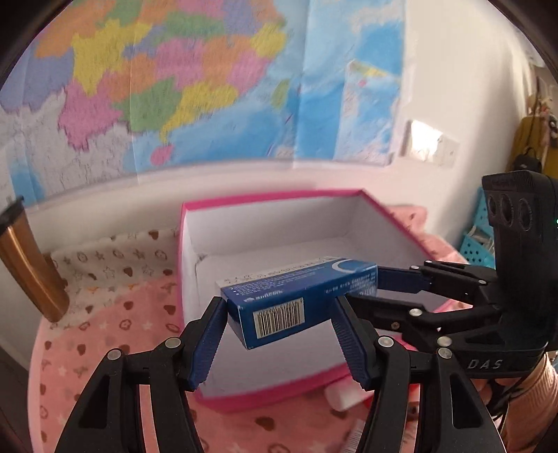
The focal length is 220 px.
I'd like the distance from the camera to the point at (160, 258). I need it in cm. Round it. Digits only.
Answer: 31
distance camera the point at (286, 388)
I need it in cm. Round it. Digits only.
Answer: 12
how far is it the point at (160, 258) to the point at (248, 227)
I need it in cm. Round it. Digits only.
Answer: 15
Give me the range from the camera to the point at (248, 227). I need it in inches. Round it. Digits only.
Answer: 13
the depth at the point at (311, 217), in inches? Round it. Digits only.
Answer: 14
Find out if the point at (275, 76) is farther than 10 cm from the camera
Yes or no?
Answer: yes
